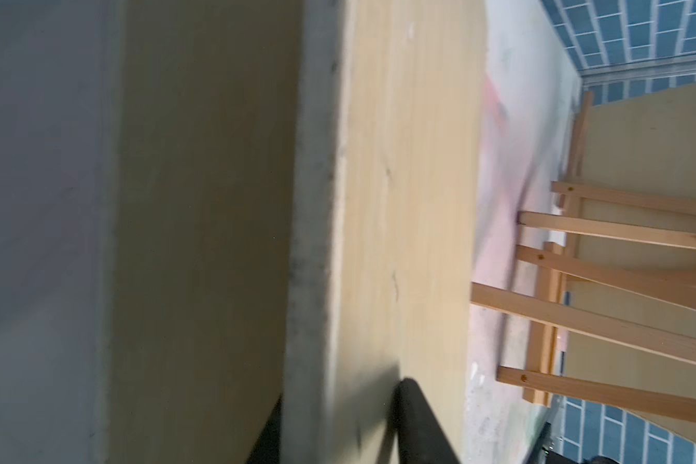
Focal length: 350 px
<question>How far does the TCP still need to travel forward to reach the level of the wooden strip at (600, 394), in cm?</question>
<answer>Depth-wise, along the approach, the wooden strip at (600, 394) lies in front of the fingers by 17.4 cm.</answer>
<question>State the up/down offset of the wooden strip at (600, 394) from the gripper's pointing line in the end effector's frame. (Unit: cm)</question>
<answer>On the wrist cam picture, the wooden strip at (600, 394) is away from where the fingers aim, vertically, by 25.9 cm down.</answer>
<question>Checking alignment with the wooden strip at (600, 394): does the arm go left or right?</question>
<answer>To grasp the wooden strip at (600, 394), the jaws have to slide right.</answer>
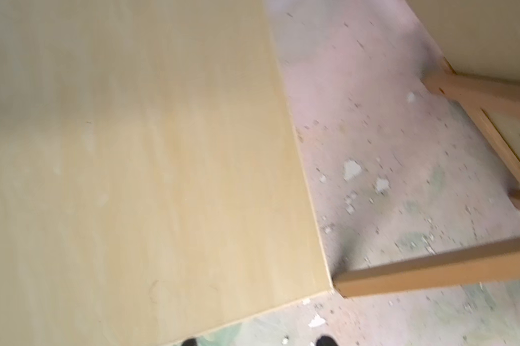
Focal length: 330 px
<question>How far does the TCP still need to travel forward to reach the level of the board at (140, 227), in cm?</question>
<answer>Depth-wise, along the approach, the board at (140, 227) lies in front of the fingers by 17.7 cm.</answer>
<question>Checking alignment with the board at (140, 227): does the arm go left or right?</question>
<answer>To grasp the board at (140, 227), the jaws have to slide left.</answer>
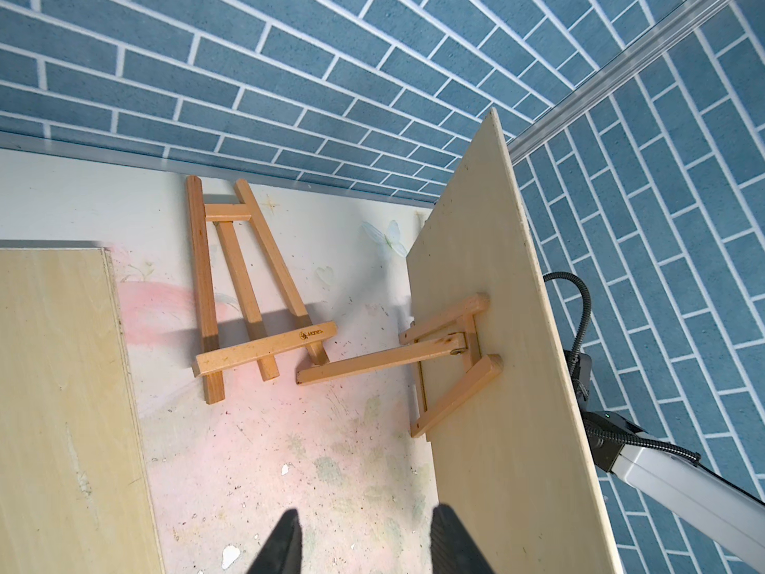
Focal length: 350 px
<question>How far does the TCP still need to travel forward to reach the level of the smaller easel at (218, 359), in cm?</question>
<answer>Depth-wise, along the approach, the smaller easel at (218, 359) lies in front of the fingers by 26.7 cm.</answer>
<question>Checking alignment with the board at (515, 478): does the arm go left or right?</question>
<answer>To grasp the board at (515, 478), the jaws have to slide right.</answer>
